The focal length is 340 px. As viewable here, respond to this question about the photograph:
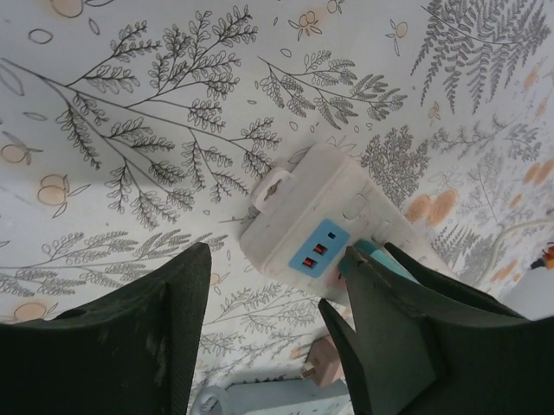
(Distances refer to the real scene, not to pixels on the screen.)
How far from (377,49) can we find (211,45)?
0.097 meters

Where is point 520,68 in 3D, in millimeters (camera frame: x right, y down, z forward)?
(200, -113, 272)

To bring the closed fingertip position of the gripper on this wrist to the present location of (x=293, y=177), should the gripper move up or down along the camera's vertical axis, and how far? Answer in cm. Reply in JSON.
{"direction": "up", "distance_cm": 3.6}

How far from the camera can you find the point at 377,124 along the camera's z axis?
215 mm

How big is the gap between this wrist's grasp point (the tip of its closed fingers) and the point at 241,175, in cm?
4.9

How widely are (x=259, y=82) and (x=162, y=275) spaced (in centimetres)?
9.9

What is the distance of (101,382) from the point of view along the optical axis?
62 mm

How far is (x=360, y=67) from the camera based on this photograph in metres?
0.184

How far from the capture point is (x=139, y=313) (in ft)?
0.247

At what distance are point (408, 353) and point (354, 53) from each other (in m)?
0.153

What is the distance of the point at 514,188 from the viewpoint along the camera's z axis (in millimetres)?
399

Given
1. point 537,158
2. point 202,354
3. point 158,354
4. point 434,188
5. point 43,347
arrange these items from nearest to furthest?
point 43,347, point 158,354, point 202,354, point 434,188, point 537,158

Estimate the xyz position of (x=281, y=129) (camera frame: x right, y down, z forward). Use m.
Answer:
(0.004, -0.041, 0.176)

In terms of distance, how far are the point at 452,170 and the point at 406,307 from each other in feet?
0.842

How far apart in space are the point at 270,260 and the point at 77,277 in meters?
0.093

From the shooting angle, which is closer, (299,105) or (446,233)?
(299,105)

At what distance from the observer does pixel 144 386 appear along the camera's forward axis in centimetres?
7.8

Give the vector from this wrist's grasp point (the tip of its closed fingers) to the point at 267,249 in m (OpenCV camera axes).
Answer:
(-0.004, 0.003, 0.033)

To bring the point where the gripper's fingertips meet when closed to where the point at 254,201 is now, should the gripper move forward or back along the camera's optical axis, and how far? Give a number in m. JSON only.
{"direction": "forward", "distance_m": 0.042}

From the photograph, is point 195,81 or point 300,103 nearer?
point 195,81

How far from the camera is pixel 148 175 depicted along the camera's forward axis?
151 millimetres

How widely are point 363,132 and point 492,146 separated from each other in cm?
18.2

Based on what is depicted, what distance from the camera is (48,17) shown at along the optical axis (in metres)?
0.106

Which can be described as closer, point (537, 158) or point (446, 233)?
point (446, 233)

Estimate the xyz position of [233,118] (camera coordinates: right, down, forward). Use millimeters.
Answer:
(-19, -42, 159)

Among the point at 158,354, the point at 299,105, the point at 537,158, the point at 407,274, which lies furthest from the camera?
the point at 537,158

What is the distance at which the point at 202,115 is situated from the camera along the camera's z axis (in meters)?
0.150
